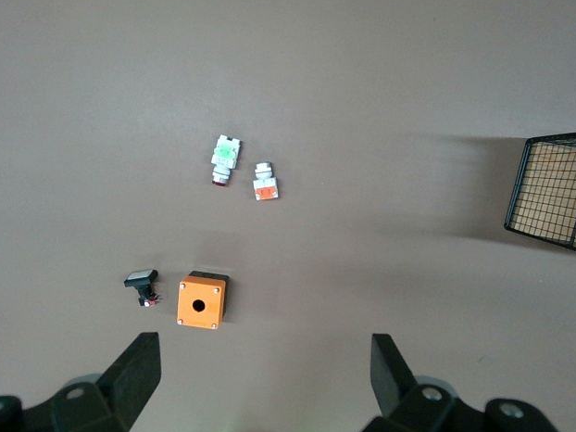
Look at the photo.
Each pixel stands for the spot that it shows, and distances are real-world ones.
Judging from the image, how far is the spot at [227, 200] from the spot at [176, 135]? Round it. approx. 14 cm
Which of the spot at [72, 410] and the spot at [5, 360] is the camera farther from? the spot at [5, 360]
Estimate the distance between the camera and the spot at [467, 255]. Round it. approx. 63 cm
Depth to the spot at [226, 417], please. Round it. approx. 70 cm
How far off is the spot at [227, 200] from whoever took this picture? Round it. approx. 64 cm
